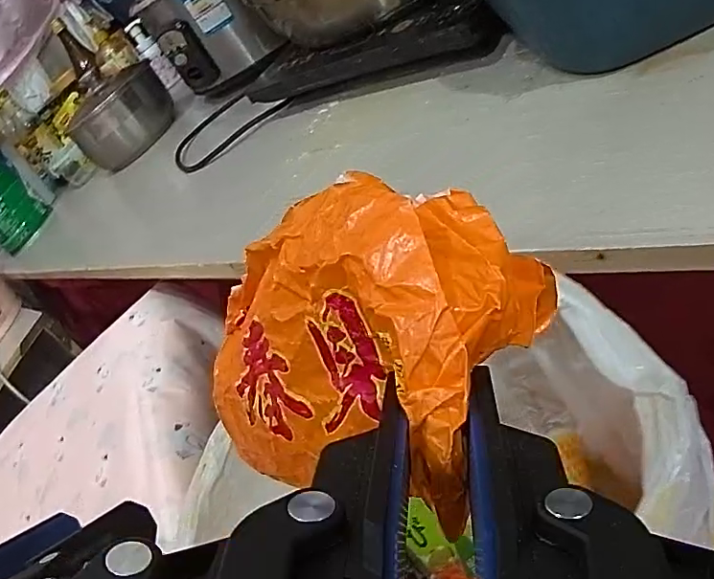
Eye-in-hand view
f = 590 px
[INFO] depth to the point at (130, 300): 0.94 meters.
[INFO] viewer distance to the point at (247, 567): 0.07 meters.
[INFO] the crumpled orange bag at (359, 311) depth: 0.13 meters.
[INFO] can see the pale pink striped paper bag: Nope.
